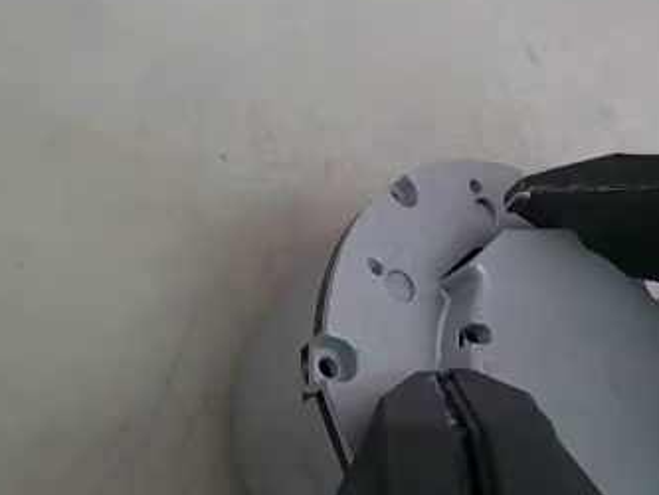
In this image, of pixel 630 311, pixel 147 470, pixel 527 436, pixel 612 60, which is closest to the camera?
pixel 527 436

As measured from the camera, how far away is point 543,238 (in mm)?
135

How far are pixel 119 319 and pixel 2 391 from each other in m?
0.02

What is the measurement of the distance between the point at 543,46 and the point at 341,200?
0.12 metres

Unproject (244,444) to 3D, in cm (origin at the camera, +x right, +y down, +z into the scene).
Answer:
(-1.3, 3.1, 12.0)

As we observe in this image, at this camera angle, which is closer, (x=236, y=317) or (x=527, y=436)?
(x=527, y=436)

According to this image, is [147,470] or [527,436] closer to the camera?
[527,436]

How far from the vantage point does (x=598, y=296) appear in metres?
0.14

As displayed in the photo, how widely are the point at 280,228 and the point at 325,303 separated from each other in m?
0.05

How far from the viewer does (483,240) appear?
0.13 metres

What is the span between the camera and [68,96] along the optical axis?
0.14 m

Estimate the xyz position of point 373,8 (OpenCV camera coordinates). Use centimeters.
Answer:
(1.1, -6.1, 20.7)

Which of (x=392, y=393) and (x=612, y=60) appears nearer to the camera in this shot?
(x=392, y=393)

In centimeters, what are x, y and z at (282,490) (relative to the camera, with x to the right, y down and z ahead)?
(-0.7, 3.4, 10.8)

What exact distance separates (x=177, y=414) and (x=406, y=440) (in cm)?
5.6

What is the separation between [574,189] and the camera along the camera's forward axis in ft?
0.42

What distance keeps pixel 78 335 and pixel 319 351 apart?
0.131 feet

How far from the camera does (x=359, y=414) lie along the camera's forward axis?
0.314ft

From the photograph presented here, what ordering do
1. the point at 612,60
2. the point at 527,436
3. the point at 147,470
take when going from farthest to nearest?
1. the point at 612,60
2. the point at 147,470
3. the point at 527,436

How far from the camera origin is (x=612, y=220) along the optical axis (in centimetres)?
13.3

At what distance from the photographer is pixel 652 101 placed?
27.1 cm

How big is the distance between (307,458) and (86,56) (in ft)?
0.29

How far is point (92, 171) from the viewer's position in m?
0.14
